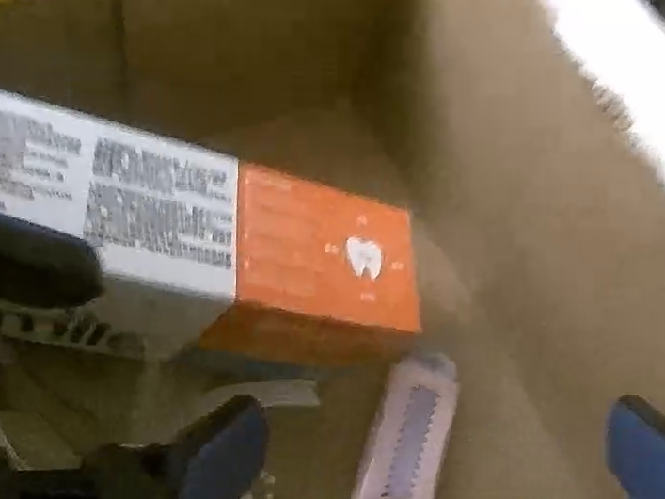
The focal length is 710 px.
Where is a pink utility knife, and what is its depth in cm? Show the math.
Pixel: (401, 467)
Edges: (363, 454), (440, 478)
Size in pixels = sqrt((440 - 363)^2 + (478 - 454)^2) = 81 px
Actual size ≈ 2.5 cm
Distance from the camera = focal length * actual size / size in pixels = 710 * 2.5 / 81 = 21.9 cm
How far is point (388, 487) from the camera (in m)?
0.203
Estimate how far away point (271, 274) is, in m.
0.170
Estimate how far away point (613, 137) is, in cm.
16.8
